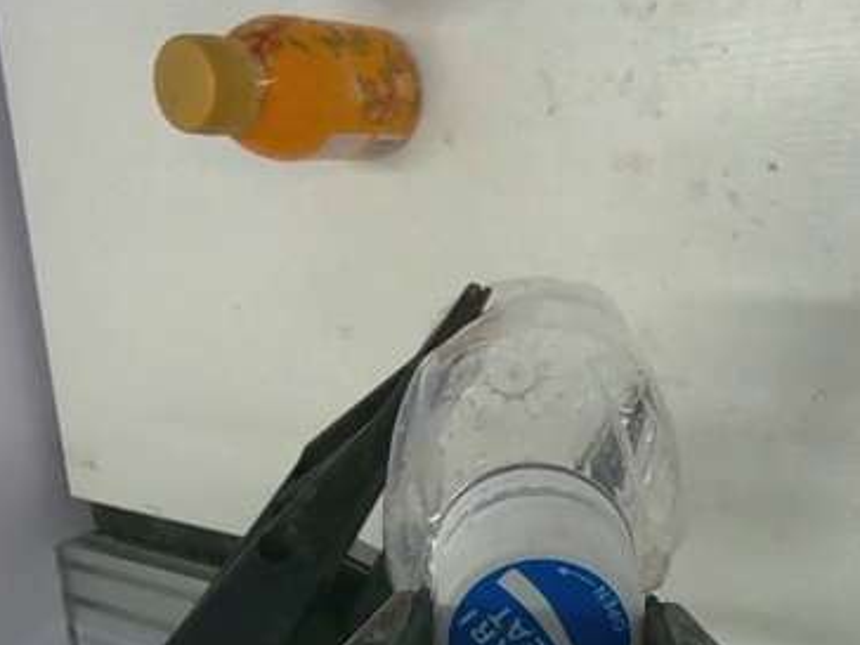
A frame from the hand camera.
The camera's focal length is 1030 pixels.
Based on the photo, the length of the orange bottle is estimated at 0.125 m.
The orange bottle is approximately 0.060 m in width.
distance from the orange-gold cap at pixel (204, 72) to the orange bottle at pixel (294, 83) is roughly 0.040 m
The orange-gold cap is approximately 0.044 m in width.
